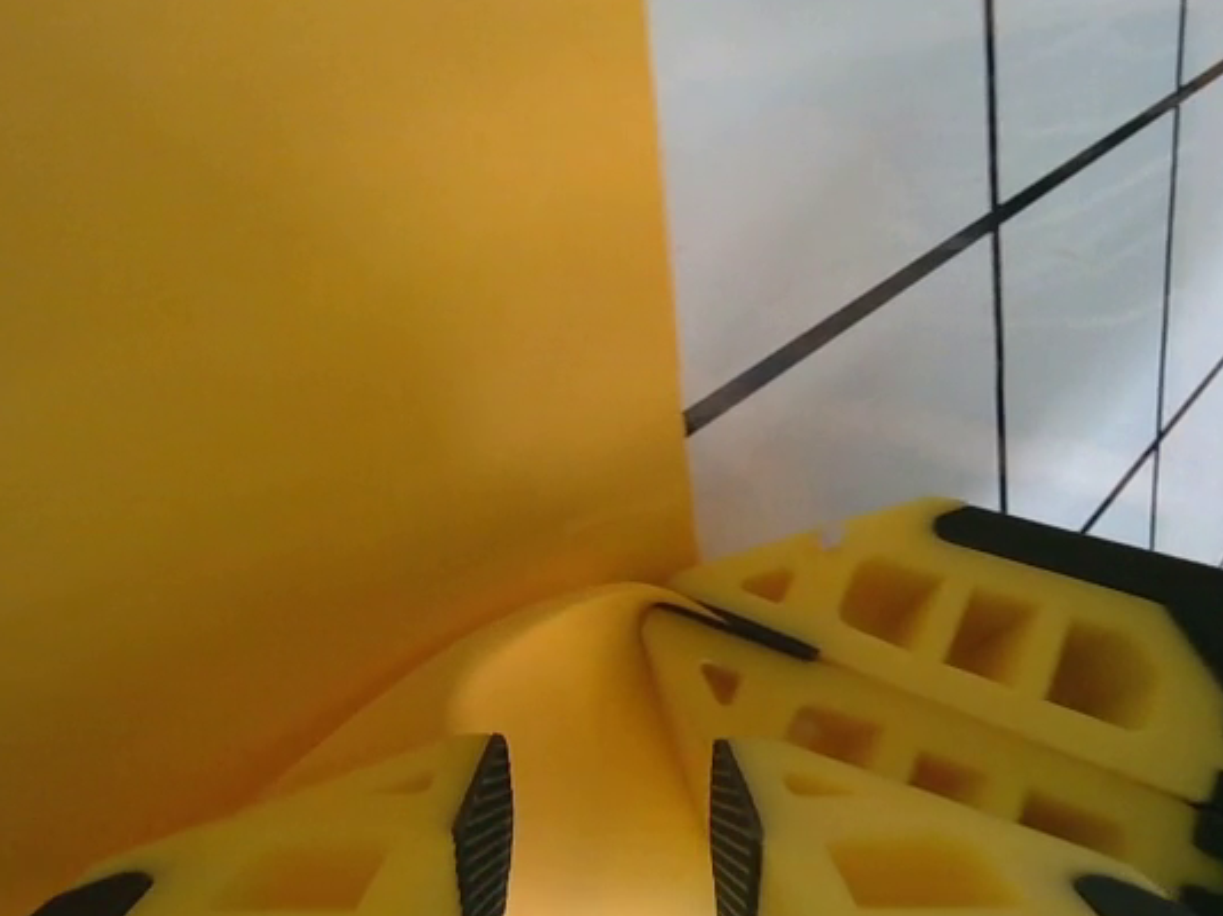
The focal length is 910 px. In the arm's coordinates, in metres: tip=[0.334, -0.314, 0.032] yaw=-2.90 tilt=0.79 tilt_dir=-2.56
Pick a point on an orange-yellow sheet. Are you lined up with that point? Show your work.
Orange-yellow sheet: at (273, 317)
Going straight down, the gripper lands at: (496, 708)
Gap right in the picture ≈ -0.022 m
Gap up in the picture ≈ 0.048 m
Picture right, in the arm's axes = (cos(yaw), sin(yaw)) = (cos(-2.90), sin(-2.90)) = (-0.971, -0.239)
Picture up, in the arm's axes = (-sin(yaw), cos(yaw)) = (0.239, -0.971)
Move = gap right × picture right + gap up × picture up = -0.022 × (-0.971, -0.239) + 0.048 × (0.239, -0.971) = (0.033, -0.041) m
Target = tip + move = (0.334, -0.314) + (0.033, -0.041) = (0.367, -0.355) m
Distance to move = √(0.033² + (-0.041)²) = 0.053 m
Lined up (within 0.02 m)? 0.053 ≥ 0.02, so no
